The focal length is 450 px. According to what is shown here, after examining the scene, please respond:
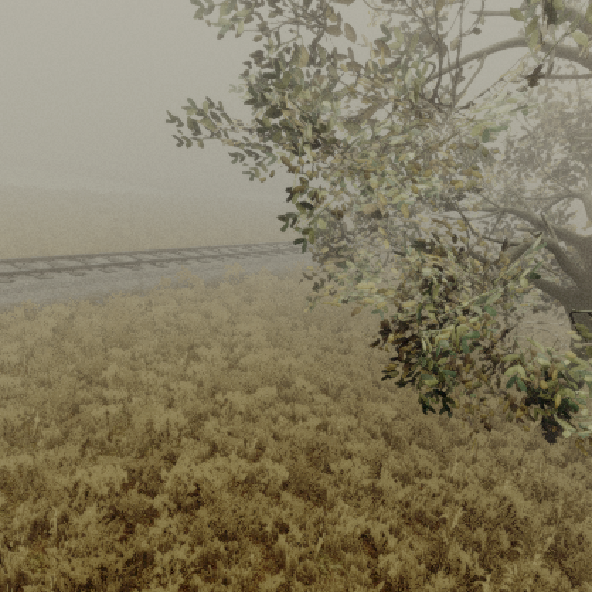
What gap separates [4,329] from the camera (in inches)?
463

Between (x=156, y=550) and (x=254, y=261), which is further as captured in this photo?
(x=254, y=261)

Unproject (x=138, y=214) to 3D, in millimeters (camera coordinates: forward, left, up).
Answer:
(31745, 10785, 5546)

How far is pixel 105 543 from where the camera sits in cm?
552

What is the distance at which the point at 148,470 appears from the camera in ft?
22.2

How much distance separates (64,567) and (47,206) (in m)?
30.0

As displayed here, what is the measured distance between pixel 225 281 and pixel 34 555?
1319cm

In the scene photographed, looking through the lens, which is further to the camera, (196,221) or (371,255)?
(196,221)

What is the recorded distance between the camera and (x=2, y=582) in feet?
16.8

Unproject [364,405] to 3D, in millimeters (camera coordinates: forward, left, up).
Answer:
(9298, -1436, -2288)

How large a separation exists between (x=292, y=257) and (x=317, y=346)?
11246 millimetres

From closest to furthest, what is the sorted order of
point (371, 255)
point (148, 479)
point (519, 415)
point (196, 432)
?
1. point (519, 415)
2. point (148, 479)
3. point (196, 432)
4. point (371, 255)

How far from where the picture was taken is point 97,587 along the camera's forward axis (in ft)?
16.9

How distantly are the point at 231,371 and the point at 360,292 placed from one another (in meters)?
3.65

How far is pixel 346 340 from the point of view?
517 inches

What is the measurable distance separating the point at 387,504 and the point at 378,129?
5784 mm

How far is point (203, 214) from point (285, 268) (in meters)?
17.9

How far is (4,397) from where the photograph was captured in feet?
28.6

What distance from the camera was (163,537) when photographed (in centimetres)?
588

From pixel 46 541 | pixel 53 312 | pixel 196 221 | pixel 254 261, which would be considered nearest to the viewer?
pixel 46 541

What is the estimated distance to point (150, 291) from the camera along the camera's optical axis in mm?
15643

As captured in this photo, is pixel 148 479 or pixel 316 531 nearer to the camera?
pixel 316 531

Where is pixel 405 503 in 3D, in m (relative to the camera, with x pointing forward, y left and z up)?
(7.39, -1.84, -3.46)
